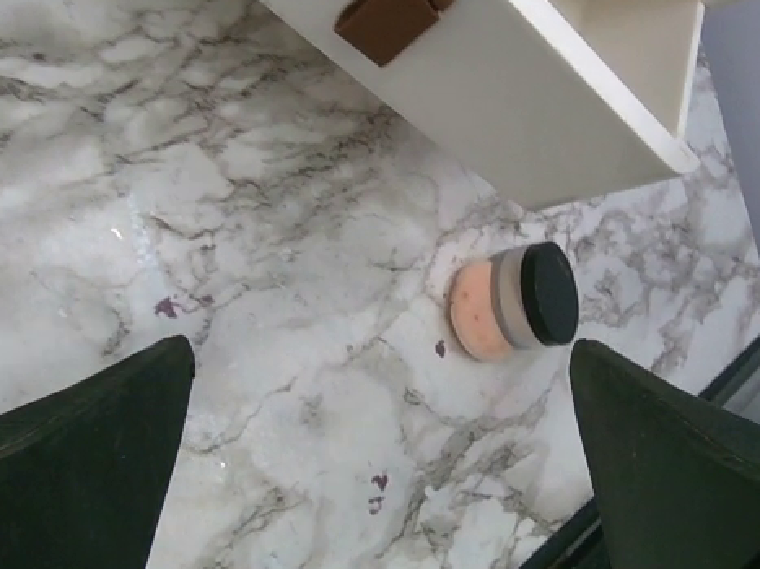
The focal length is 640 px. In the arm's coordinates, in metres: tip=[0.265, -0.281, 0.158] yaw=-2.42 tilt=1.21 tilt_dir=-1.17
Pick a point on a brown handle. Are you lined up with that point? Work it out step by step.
Brown handle: at (393, 8)
Spot straight below the gripper: (163, 379)
Error right in the image ≈ 0.016 m
Error up in the image ≈ 0.108 m
Image right, in the arm's axes = (cos(yaw), sin(yaw)) = (cos(-2.42), sin(-2.42)) = (-0.751, -0.661)
Image up, in the arm's axes = (-sin(yaw), cos(yaw)) = (0.661, -0.751)
Move = error right · image right + error up · image up = 0.016 · (-0.751, -0.661) + 0.108 · (0.661, -0.751) = (0.059, -0.092) m
Goal = tip + move = (0.265, -0.281) + (0.059, -0.092) = (0.324, -0.373) m
Distance to move = √(0.059² + (-0.092)²) = 0.109 m
Lined up (within 0.02 m)? 0.109 ≥ 0.02, so no
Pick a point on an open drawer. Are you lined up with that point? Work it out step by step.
Open drawer: at (567, 119)
Spot straight below the gripper: (163, 379)
Error right in the image ≈ 0.091 m
Error up in the image ≈ 0.092 m
Image right, in the arm's axes = (cos(yaw), sin(yaw)) = (cos(-2.42), sin(-2.42)) = (-0.751, -0.661)
Image up, in the arm's axes = (-sin(yaw), cos(yaw)) = (0.661, -0.751)
Move = error right · image right + error up · image up = 0.091 · (-0.751, -0.661) + 0.092 · (0.661, -0.751) = (-0.008, -0.129) m
Goal = tip + move = (0.265, -0.281) + (-0.008, -0.129) = (0.257, -0.410) m
Distance to move = √((-0.008)² + (-0.129)²) = 0.129 m
Lined up (within 0.02 m)? 0.129 ≥ 0.02, so no
